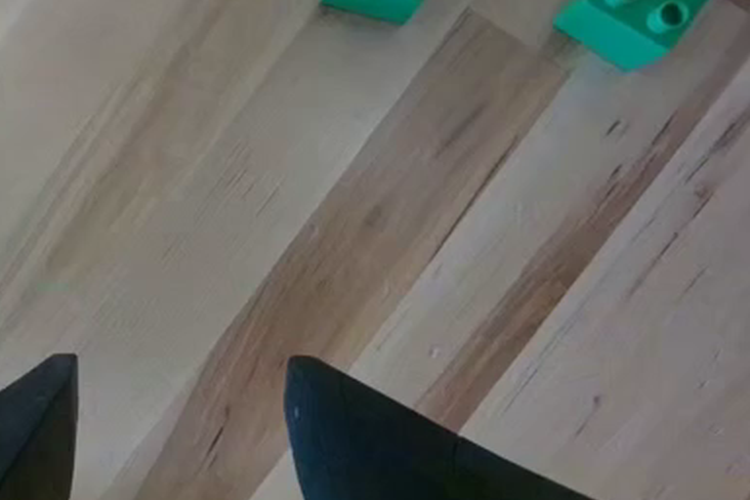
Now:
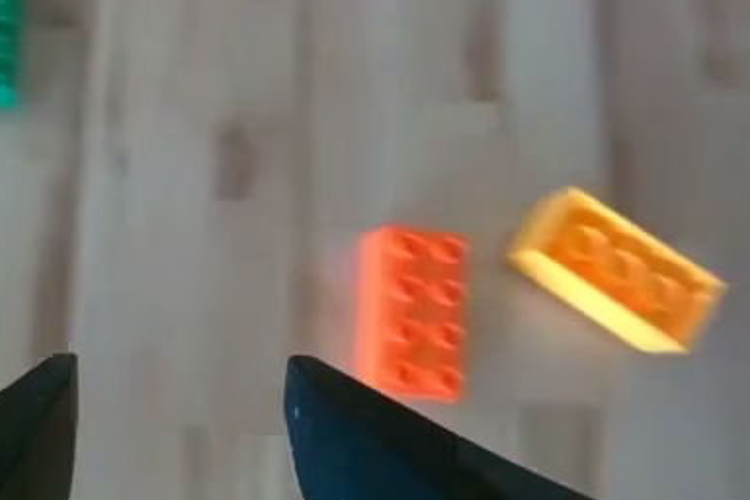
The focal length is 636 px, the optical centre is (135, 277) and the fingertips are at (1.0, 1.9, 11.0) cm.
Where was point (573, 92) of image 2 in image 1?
out of view
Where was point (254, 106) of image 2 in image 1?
out of view
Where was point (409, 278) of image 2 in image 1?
out of view
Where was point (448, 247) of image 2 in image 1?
out of view
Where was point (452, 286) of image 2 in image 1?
out of view
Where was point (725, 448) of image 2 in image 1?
out of view
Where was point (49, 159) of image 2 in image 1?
[625, 148]
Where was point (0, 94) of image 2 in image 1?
[640, 51]
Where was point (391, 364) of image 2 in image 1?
out of view
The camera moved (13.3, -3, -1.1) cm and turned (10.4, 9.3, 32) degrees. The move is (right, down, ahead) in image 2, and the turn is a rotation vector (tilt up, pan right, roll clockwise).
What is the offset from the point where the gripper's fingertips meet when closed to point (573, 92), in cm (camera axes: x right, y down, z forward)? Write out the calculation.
In image 1: out of view, so can't triangulate
Depth ≈ 27.1 cm
Right of the camera ≈ 19.0 cm
Down from the camera ≈ -8.0 cm
Offset = (right, down, depth) - fingertips = (19.0, -8.0, 27.1) - (1.0, 1.9, 11.0) = (18.0, -9.9, 16.1) cm
Would the fingertips close on that exact spot? no
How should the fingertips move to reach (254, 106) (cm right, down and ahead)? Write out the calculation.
In image 1: out of view, so can't triangulate
Depth ≈ 26.9 cm
Right of the camera = (x - centre x) × depth / focal length = (254 - 135) × 26.9 / 636 = 5.0 cm
Down from the camera = (y - centre y) × depth / focal length = (106 - 277) × 26.9 / 636 = -7.2 cm
Offset = (right, down, depth) - fingertips = (5.0, -7.2, 26.9) - (1.0, 1.9, 11.0) = (4.0, -9.1, 15.9) cm
Would the fingertips close on that exact spot? no
